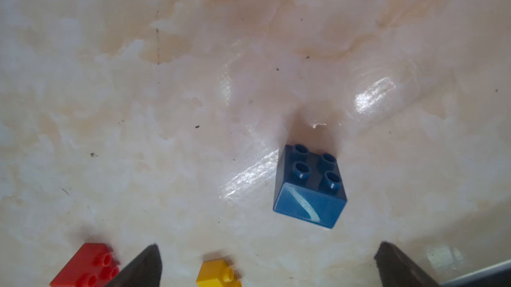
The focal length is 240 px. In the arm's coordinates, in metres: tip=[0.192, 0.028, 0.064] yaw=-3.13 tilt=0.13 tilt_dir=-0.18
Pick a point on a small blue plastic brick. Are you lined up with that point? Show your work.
Small blue plastic brick: pixel (311, 199)
Going straight down, the gripper lands at: (272, 210)
Gap right in the image ~ 0.019 m
Gap up in the image ~ 0.009 m
Image right, in the arm's axes = (cos(yaw), sin(yaw)) = (cos(-3.13), sin(-3.13)) = (-1.000, -0.012)
Image up, in the arm's axes = (-sin(yaw), cos(yaw)) = (0.012, -1.000)
Move = gap right * image right + gap up * image up = 0.019 * (-1.000, -0.012) + 0.009 * (0.012, -1.000) = (-0.019, -0.009) m
Goal = tip + move = (0.192, 0.028) + (-0.019, -0.009) = (0.173, 0.019) m
Distance to move = sqrt((-0.019)**2 + (-0.009)**2) = 0.021 m
Lined up (within 0.02 m)? 0.021 >= 0.02, so no
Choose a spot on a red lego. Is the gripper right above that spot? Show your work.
Red lego: pixel (90, 269)
Going straight down, the gripper lands at: (272, 210)
Gap right in the image ~ -0.137 m
Gap up in the image ~ -0.081 m
Image right, in the arm's axes = (cos(yaw), sin(yaw)) = (cos(-3.13), sin(-3.13)) = (-1.000, -0.012)
Image up, in the arm's axes = (-sin(yaw), cos(yaw)) = (0.012, -1.000)
Move = gap right * image right + gap up * image up = -0.137 * (-1.000, -0.012) + (-0.081) * (0.012, -1.000) = (0.136, 0.083) m
Goal = tip + move = (0.192, 0.028) + (0.136, 0.083) = (0.328, 0.111) m
Distance to move = sqrt(0.136**2 + 0.083**2) = 0.159 m
Lined up (within 0.02 m)? 0.159 >= 0.02, so no
